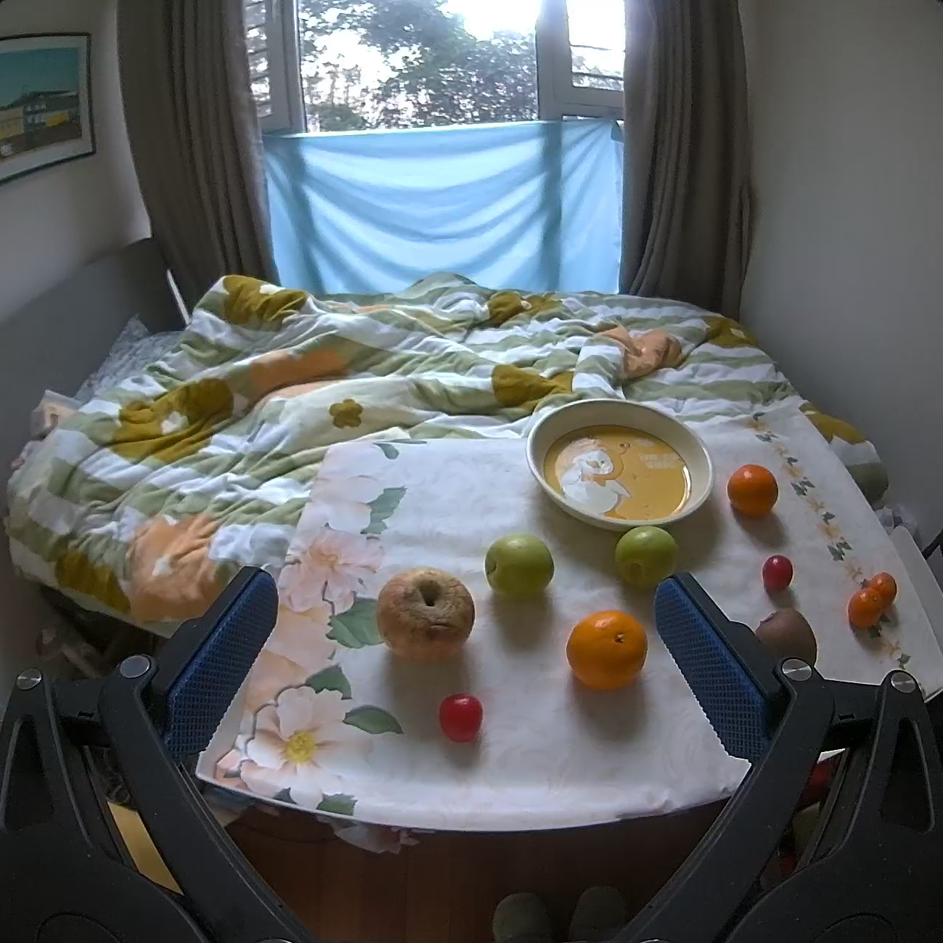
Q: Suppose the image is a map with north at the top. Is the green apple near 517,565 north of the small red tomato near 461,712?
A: yes
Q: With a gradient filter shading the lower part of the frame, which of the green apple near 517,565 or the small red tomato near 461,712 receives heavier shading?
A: the small red tomato
